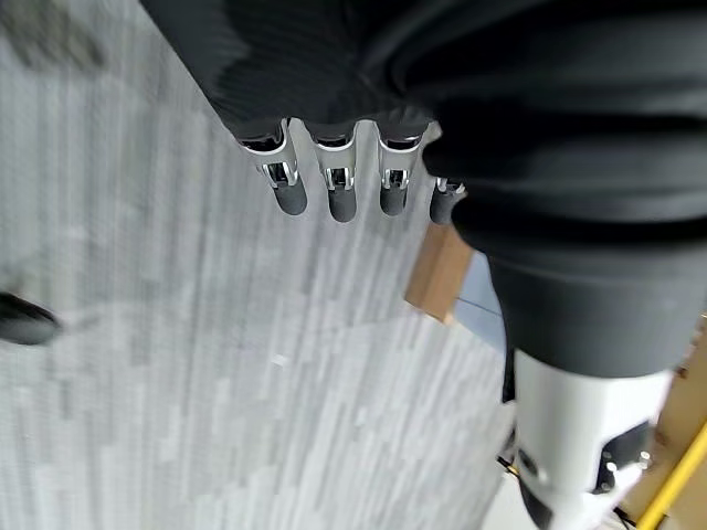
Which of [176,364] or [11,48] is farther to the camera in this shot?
[176,364]

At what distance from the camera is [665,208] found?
51 mm

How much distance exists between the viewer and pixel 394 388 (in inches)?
46.79

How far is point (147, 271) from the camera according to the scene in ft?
1.744

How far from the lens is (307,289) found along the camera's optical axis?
2.461ft

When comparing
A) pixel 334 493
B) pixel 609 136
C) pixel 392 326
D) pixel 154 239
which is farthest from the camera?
pixel 334 493

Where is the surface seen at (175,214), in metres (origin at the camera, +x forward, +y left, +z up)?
(0.522, 0.282, 0.105)

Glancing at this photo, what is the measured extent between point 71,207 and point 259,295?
31.4 centimetres

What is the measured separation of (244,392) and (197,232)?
15.05 inches

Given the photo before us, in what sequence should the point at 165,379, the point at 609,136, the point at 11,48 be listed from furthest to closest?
the point at 165,379
the point at 11,48
the point at 609,136

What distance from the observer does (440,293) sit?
901 mm

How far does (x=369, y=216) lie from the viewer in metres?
0.771

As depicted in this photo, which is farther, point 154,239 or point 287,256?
point 287,256

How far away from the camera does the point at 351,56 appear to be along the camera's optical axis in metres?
0.066

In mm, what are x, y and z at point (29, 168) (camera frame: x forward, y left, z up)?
(402, 390, 136)

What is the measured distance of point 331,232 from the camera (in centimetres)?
72.4

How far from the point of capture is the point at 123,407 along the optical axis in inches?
23.53

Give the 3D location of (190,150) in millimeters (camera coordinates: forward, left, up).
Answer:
(498, 246, 193)

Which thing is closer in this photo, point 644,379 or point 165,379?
point 644,379

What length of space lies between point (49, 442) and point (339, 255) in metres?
0.590

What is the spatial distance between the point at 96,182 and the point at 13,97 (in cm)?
11.3

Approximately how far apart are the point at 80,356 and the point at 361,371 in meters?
0.670

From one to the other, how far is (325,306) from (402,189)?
0.653 meters
